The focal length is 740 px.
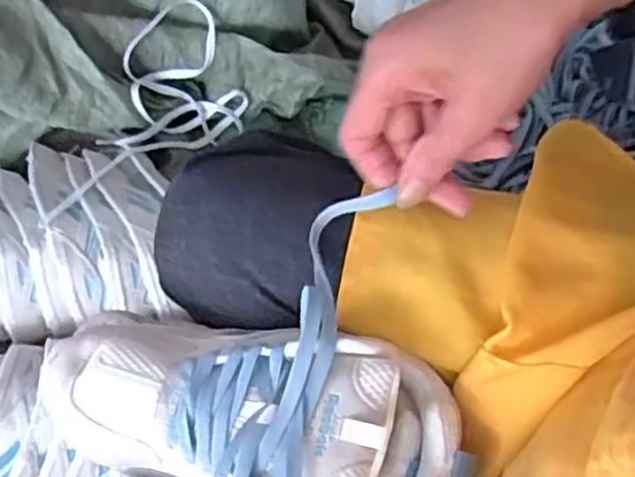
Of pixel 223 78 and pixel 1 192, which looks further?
pixel 223 78

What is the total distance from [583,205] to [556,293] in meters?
0.068

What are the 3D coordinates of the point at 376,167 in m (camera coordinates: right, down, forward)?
(0.030, -0.035, 0.384)

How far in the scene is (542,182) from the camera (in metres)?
0.428

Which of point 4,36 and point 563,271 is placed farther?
point 4,36

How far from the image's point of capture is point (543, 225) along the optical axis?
1.313 ft

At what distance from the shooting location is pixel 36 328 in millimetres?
731

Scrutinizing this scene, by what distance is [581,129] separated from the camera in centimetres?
47.3

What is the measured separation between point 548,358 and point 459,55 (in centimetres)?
15.3

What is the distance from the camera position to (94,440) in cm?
40.4

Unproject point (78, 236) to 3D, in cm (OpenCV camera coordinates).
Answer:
(-23.1, -0.1, 71.7)

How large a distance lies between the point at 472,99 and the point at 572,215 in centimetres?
10.5

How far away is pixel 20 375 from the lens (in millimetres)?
662

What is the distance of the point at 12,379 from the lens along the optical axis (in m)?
0.657

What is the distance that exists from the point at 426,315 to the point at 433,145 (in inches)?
3.53

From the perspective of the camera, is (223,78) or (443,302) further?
(223,78)

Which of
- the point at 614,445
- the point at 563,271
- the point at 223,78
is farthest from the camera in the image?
the point at 223,78

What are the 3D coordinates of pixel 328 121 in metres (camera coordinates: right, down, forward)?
(0.014, -0.141, 0.930)

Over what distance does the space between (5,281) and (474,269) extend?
0.497m

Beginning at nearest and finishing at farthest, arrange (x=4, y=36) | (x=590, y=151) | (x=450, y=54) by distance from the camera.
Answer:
(x=450, y=54), (x=590, y=151), (x=4, y=36)

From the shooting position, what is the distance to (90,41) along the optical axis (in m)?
0.794

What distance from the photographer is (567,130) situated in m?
0.472

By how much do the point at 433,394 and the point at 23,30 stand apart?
0.585m
